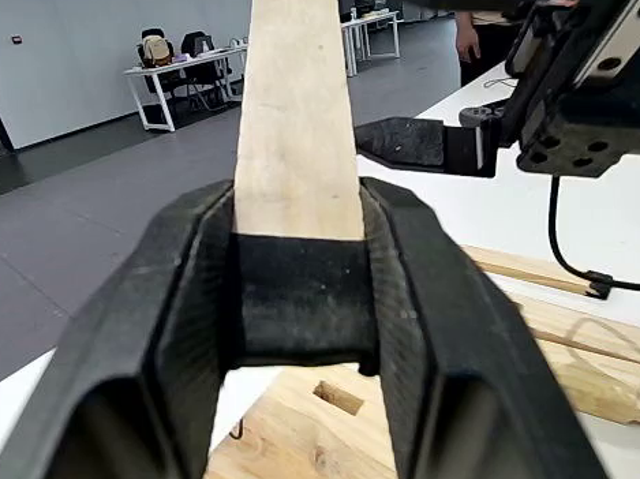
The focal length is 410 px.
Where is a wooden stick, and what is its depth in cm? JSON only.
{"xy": [612, 389], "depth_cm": 26.4}
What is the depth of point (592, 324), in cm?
31.3
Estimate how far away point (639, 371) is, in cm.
27.0
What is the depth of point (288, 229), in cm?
9.0
